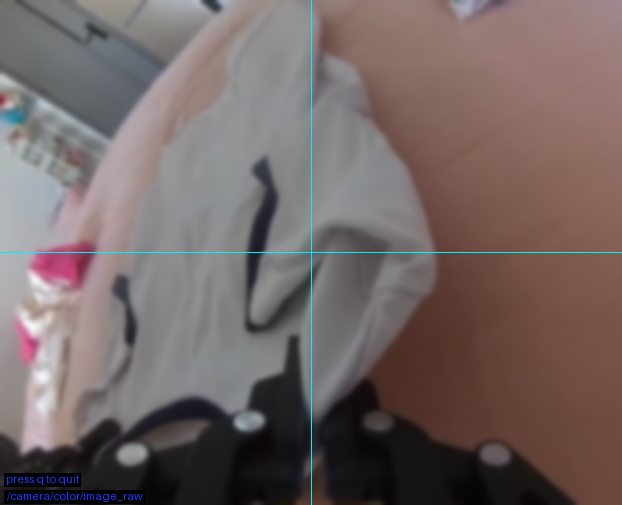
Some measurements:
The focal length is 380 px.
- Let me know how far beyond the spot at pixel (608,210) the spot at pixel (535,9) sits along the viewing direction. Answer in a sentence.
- The gap is 49 mm.
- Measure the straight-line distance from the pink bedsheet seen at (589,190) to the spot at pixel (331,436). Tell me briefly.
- Around 118 mm.
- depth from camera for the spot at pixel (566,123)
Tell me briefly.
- Estimated at 120 mm.
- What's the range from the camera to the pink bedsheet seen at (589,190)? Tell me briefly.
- About 106 mm.
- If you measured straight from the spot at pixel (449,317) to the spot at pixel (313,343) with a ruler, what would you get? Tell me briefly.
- approx 59 mm
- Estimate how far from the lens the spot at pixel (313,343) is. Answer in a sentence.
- The camera is 100 mm from the spot at pixel (313,343).
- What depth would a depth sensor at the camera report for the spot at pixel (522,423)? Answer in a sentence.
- It's about 96 mm away.
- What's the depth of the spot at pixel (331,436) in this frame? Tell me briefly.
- 80 mm from the camera.
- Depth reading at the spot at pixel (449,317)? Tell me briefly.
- Somewhere near 131 mm.
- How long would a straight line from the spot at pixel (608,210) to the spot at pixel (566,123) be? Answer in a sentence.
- That's roughly 44 mm.
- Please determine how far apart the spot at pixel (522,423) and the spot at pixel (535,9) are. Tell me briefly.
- approx 204 mm
